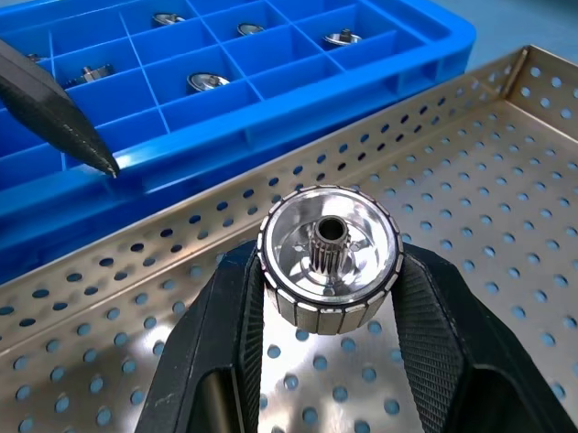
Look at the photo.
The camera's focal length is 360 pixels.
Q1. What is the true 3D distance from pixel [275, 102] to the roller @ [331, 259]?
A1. Around 12.4 cm, point to point.

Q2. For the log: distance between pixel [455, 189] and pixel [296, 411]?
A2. 15.3 cm

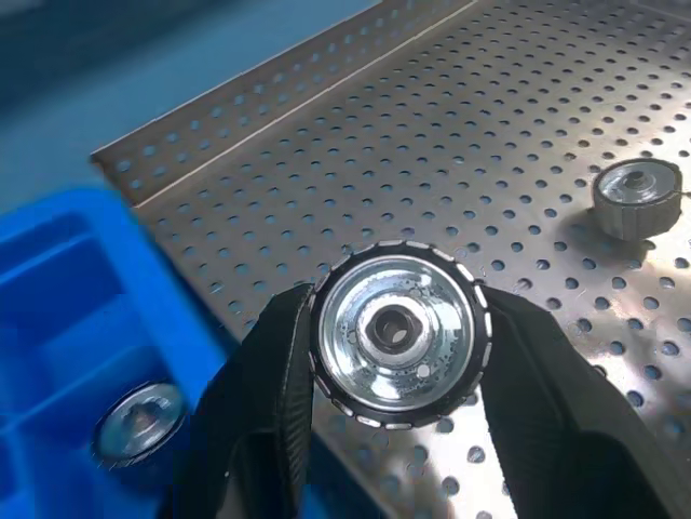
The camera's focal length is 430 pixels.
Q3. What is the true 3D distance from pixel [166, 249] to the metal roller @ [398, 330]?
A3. Around 19.4 cm, point to point.

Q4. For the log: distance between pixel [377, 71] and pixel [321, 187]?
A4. 12.0 cm

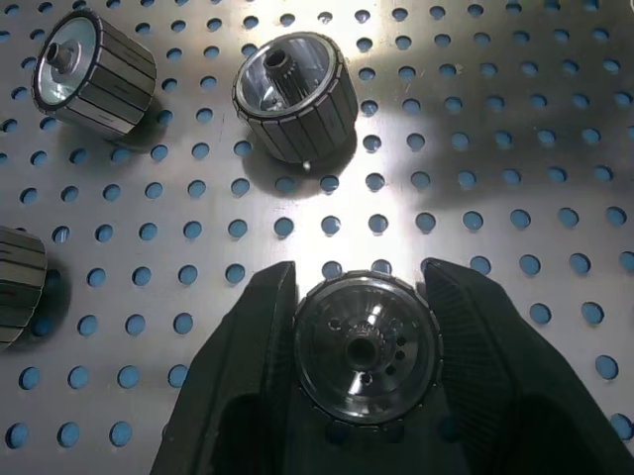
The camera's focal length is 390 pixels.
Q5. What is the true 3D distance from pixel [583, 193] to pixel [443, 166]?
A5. Around 4.5 cm, point to point.

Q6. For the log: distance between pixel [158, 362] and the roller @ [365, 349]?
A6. 6.2 cm

